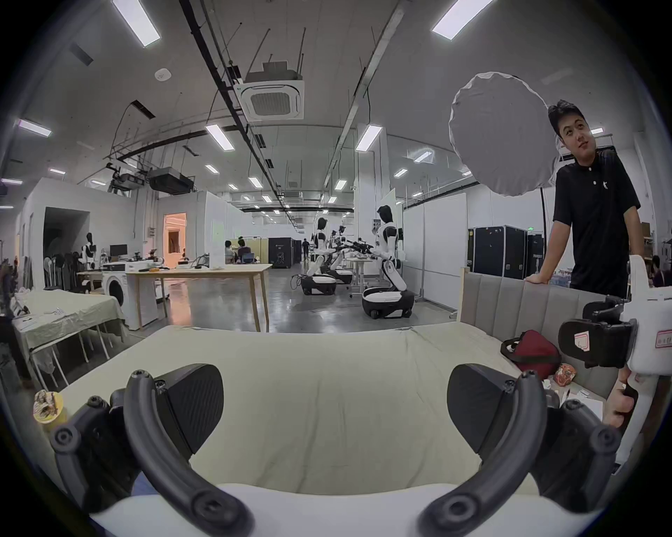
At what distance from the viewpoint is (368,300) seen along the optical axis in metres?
2.615

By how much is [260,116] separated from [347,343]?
3683mm

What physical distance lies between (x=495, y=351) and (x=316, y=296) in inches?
135.04

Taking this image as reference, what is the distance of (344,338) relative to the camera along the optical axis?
1062 millimetres

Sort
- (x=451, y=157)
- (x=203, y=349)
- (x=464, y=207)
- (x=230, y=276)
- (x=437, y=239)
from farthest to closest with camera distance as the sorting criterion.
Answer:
(x=451, y=157) → (x=437, y=239) → (x=464, y=207) → (x=230, y=276) → (x=203, y=349)

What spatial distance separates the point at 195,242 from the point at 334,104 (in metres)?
6.289

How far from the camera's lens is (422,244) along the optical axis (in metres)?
3.402

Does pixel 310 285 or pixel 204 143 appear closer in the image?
pixel 310 285

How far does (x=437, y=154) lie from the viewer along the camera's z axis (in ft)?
21.522

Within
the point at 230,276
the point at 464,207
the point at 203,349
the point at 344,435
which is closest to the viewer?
the point at 344,435

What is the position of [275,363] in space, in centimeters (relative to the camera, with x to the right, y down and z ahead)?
(-25.9, 40.5, 76.5)

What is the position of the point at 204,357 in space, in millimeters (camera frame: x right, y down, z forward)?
(-609, 408, 735)

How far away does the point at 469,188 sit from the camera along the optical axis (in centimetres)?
659.3

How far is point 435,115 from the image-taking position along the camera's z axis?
4.344 metres

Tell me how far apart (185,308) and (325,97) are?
6020mm

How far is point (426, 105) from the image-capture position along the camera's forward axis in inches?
158.11

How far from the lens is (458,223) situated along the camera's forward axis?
252.5cm

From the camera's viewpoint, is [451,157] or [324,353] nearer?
[324,353]

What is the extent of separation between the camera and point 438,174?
7.816m

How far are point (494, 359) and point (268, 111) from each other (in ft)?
13.142

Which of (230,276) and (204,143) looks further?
(204,143)

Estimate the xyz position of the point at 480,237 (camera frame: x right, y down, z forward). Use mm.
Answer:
(3211, -717, 3669)

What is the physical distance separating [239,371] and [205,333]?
1.610ft
